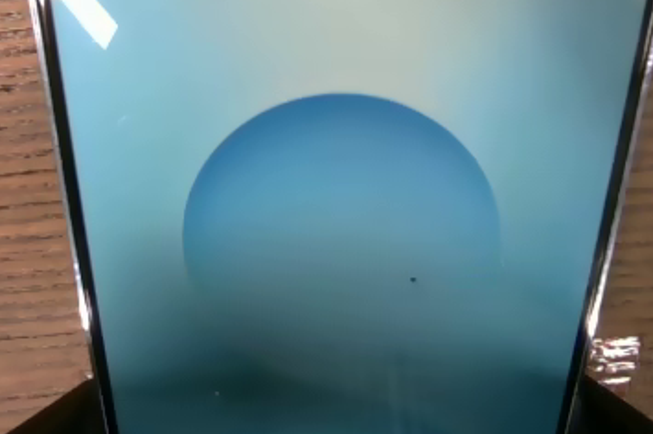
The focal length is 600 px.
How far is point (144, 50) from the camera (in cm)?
7.1
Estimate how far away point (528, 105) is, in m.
0.072
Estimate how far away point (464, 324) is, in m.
0.083
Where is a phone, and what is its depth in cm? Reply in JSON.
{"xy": [344, 41], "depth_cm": 7.0}
